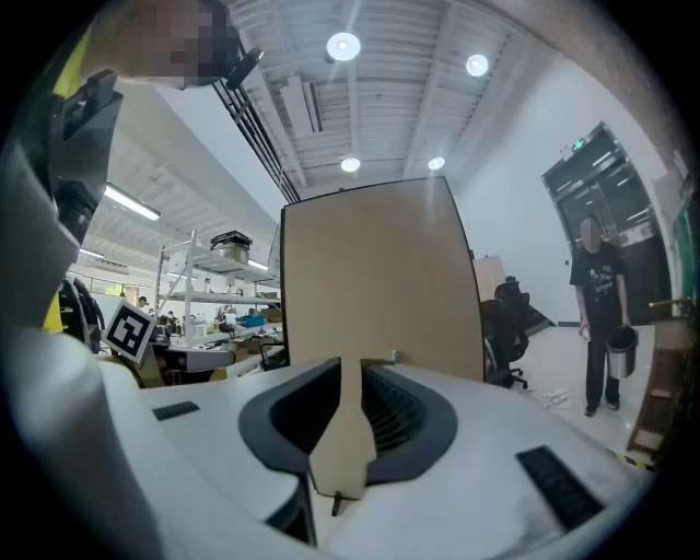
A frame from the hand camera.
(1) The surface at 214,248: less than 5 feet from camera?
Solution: No.
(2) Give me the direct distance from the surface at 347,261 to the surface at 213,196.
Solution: 6.9 feet.
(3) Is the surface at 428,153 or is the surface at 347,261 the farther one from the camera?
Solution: The surface at 428,153.
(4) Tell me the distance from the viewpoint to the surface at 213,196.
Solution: 5.2 feet.
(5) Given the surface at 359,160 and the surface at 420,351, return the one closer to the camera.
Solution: The surface at 420,351.
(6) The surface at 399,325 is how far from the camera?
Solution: 2.2 feet.
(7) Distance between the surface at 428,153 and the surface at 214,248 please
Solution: 22.9 feet.
